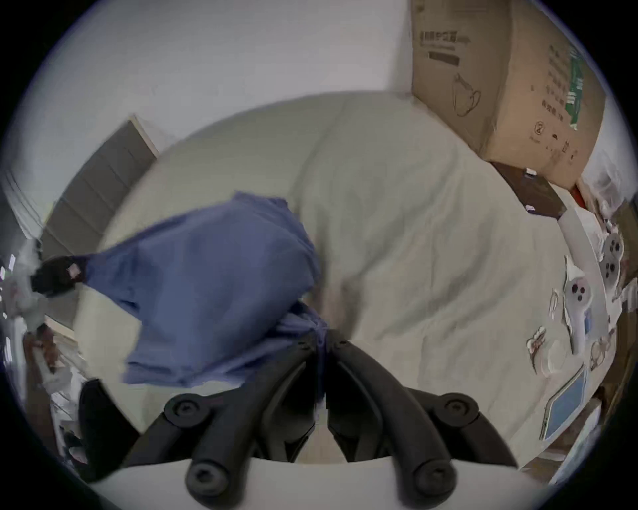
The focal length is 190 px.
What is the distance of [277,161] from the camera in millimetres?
389

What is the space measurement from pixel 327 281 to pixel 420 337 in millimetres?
125

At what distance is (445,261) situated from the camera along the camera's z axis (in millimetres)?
206

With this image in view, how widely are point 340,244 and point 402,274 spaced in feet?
0.29

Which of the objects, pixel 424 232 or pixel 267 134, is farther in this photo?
pixel 267 134

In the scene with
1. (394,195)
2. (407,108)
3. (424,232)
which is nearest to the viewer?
(424,232)

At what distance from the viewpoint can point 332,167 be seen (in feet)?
1.10

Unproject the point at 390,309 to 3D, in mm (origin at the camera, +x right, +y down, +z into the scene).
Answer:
(79, 60, 194)

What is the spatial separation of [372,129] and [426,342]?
48.0 cm

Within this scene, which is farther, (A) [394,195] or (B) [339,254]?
(A) [394,195]

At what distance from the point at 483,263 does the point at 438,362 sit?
0.478ft

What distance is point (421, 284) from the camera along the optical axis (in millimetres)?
199

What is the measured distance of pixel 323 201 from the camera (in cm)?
29.2

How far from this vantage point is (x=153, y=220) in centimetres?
41.7

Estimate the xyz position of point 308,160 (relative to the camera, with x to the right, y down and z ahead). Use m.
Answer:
(-0.022, -0.200, 0.366)

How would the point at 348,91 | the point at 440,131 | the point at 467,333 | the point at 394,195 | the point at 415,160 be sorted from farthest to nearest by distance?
the point at 348,91 → the point at 440,131 → the point at 415,160 → the point at 394,195 → the point at 467,333

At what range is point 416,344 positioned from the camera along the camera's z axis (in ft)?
0.55

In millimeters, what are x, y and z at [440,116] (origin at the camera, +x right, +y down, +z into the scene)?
(406, -462, 428)

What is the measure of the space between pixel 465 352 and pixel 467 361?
11mm

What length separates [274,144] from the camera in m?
0.45

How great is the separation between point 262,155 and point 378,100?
54.5 centimetres

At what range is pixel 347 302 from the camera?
20.7 centimetres

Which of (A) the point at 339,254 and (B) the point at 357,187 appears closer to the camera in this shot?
(A) the point at 339,254
